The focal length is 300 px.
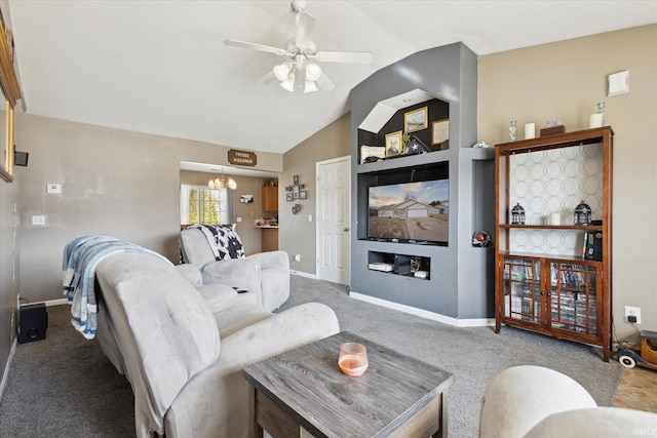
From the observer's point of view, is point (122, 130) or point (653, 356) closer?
point (653, 356)

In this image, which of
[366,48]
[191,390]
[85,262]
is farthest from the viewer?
[366,48]

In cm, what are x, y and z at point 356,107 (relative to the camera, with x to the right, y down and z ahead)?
(38, -150, 400)

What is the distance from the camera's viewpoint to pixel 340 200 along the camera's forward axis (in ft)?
15.9

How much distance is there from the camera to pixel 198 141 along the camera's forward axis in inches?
188

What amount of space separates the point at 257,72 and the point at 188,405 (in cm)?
340

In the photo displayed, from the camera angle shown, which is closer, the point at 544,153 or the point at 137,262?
the point at 137,262

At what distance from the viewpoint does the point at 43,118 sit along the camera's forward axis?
3.66 metres

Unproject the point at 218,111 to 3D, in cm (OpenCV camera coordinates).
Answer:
(-153, -150, 414)

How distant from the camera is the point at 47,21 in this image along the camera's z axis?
2516mm

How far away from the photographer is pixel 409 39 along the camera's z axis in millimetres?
3057

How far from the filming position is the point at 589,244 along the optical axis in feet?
8.18

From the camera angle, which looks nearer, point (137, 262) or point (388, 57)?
point (137, 262)

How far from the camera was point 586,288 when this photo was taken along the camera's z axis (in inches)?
93.5

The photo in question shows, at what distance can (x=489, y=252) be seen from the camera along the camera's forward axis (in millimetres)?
3055

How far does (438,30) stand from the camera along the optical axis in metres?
2.83

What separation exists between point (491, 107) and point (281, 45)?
231cm

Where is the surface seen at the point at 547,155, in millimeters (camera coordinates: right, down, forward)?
(2093, -608, 2848)

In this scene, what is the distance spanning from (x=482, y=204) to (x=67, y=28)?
4220 millimetres

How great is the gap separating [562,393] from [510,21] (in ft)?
9.71

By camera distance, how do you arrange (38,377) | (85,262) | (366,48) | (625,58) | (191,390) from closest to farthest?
1. (191,390)
2. (85,262)
3. (38,377)
4. (625,58)
5. (366,48)

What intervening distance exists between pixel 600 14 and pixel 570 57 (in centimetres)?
40

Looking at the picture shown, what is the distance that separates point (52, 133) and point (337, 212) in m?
3.89
